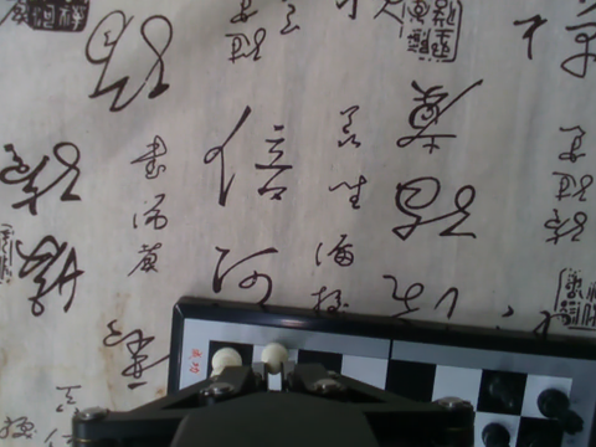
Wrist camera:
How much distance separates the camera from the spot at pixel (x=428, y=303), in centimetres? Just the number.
29.0
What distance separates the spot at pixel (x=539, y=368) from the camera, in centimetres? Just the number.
28.0
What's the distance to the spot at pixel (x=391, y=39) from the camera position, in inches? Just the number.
10.6
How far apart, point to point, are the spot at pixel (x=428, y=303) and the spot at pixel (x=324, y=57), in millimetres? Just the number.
134
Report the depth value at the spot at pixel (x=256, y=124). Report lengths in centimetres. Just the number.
27.6
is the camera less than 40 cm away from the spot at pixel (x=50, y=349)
Yes.
